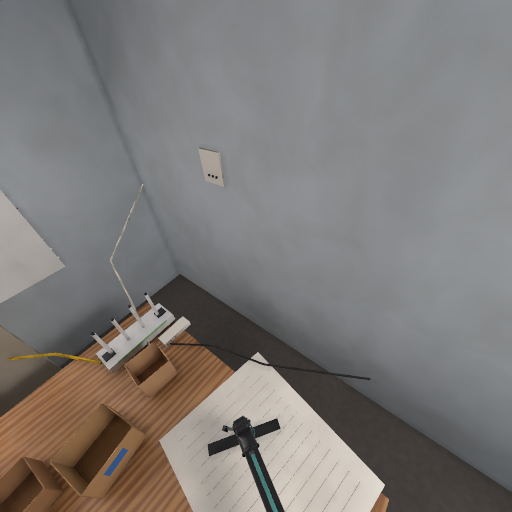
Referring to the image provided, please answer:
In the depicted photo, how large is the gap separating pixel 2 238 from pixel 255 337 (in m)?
2.13

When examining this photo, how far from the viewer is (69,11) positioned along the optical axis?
1.57 meters

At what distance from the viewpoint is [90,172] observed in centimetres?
200.1

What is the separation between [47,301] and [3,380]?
62.2cm

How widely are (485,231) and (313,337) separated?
142.4 centimetres

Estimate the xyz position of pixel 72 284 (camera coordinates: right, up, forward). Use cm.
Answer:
(-165.7, -25.7, 222.3)

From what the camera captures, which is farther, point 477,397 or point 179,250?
point 179,250

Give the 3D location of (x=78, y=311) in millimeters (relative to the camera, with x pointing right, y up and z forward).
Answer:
(-1702, -532, 2361)

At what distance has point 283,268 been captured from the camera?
5.696ft

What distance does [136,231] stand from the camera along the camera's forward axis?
252.0cm

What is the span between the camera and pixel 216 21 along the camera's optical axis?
1.03 m

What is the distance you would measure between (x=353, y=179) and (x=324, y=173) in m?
0.13

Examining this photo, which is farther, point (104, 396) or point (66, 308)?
point (66, 308)

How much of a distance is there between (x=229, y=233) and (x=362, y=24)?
1386 mm

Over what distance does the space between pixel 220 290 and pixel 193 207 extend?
3.383 ft

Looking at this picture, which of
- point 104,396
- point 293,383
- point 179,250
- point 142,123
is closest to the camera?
point 104,396

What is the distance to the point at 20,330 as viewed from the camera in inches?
80.20

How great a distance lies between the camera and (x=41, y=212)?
6.068 feet

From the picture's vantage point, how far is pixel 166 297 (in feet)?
9.73

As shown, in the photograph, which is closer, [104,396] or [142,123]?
[104,396]

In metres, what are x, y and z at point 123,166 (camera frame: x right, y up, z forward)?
(-1.174, 0.793, 2.183)

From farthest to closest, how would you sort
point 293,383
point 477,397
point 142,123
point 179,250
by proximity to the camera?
point 179,250
point 293,383
point 142,123
point 477,397

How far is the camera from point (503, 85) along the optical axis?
652mm
